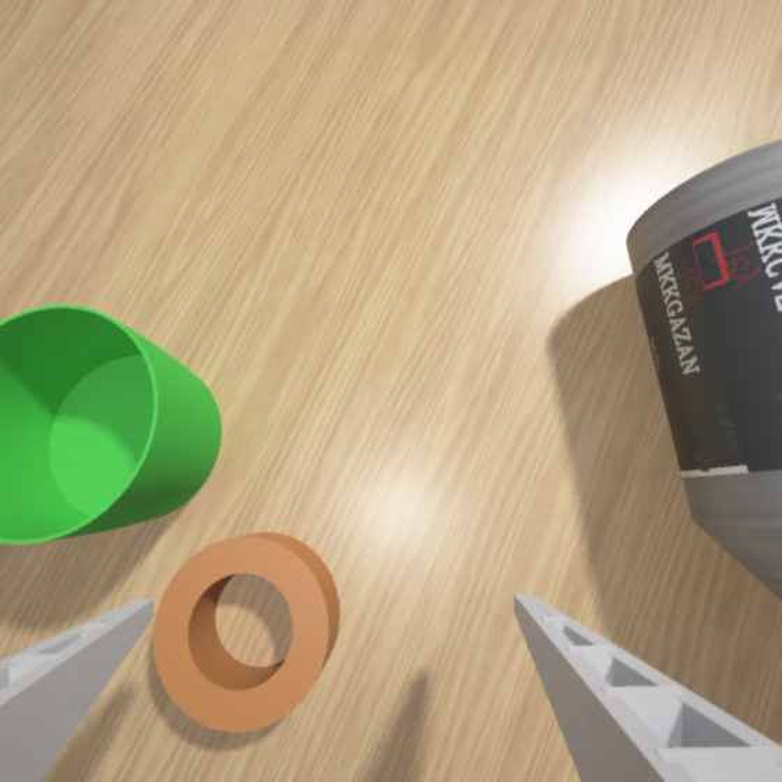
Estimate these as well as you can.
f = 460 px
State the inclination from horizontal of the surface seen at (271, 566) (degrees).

0°.

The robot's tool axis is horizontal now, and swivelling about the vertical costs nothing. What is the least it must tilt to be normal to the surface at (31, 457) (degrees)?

5°.

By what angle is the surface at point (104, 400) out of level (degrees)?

0°.

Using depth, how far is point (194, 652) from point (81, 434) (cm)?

8.6 centimeters.

